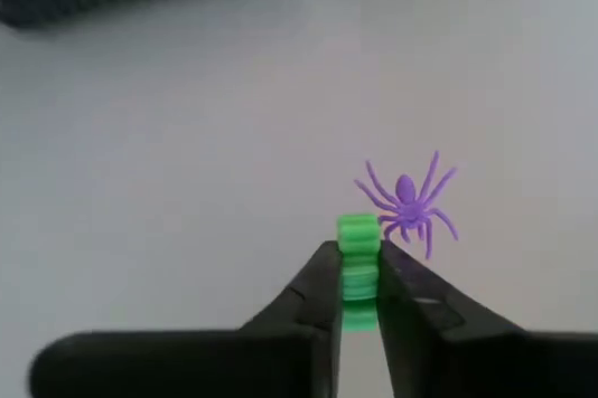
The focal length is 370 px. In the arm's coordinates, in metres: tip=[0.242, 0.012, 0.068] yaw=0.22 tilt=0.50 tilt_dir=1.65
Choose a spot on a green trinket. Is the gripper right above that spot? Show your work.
Green trinket: pixel (358, 259)
Where the gripper would land: (359, 262)
Gap right in the image ≈ -0.002 m
Gap up in the image ≈ 0.000 m
Image right, in the arm's axes = (cos(yaw), sin(yaw)) = (cos(0.22), sin(0.22)) = (0.976, 0.218)
Image up, in the arm's axes = (-sin(yaw), cos(yaw)) = (-0.218, 0.976)
Move = gap right × image right + gap up × image up = -0.002 × (0.976, 0.218) + 0.000 × (-0.218, 0.976) = (-0.002, 0.000) m
Target = tip + move = (0.242, 0.012) + (-0.002, 0.000) = (0.240, 0.012) m
Length of the move = √((-0.002)² + 0.000²) = 0.002 m
Lined up (within 0.02 m)? 0.002 < 0.02, so yes
